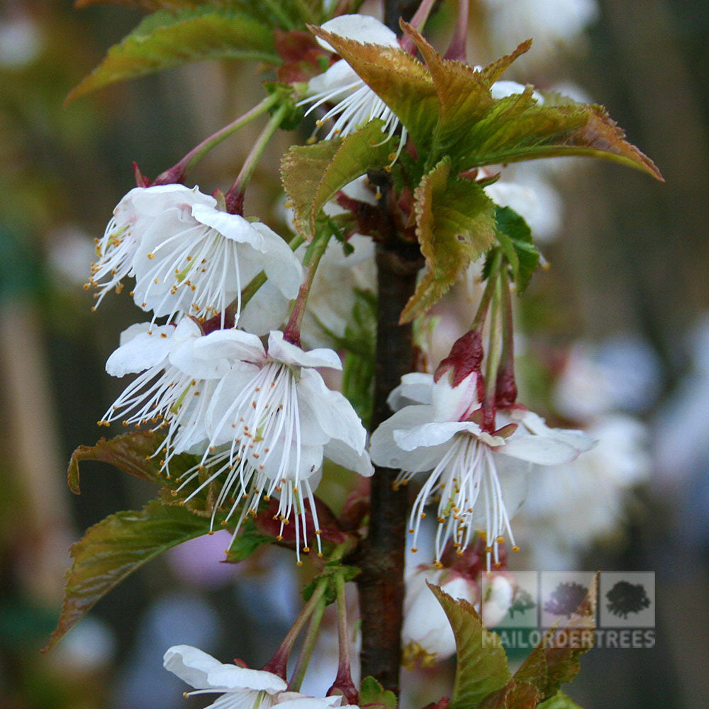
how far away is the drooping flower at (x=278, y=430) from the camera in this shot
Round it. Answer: 0.16 meters.
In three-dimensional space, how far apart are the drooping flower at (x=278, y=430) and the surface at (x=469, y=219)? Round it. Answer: 0.04 meters.
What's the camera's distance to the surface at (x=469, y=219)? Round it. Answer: 0.16 meters.
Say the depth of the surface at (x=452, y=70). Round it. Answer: 0.15 meters.
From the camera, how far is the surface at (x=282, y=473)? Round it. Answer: 0.16 meters.
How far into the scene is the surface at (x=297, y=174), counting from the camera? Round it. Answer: 0.15 meters.
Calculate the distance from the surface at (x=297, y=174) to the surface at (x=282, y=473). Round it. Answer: 0.04 meters.
